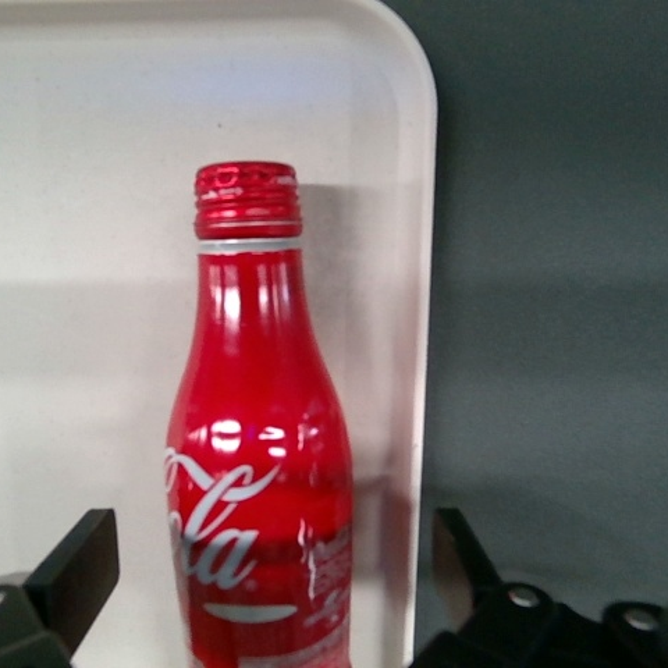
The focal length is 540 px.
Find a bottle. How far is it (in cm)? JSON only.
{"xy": [263, 418], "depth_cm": 13.4}
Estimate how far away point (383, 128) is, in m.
0.172
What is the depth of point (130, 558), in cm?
19.5
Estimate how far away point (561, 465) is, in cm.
18.5
